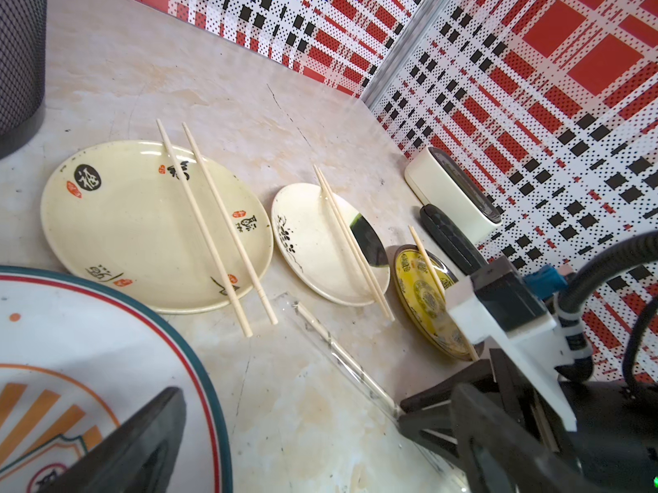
Q1. What is the direct line distance between pixel (459, 362) and pixel (348, 186)? Measure in mm. Format: JSON
A1. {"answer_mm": 260}

Q2. how far away is pixel (175, 222) from the camera in this shot
Measure in mm. Format: JSON
A2. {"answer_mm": 212}

Q3. what depth is pixel (150, 406) at
Measure in mm. Format: JSON
A3. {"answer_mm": 82}

Q4. Report the depth value at pixel (348, 186). Measure in mm. Format: JSON
A4. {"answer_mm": 421}

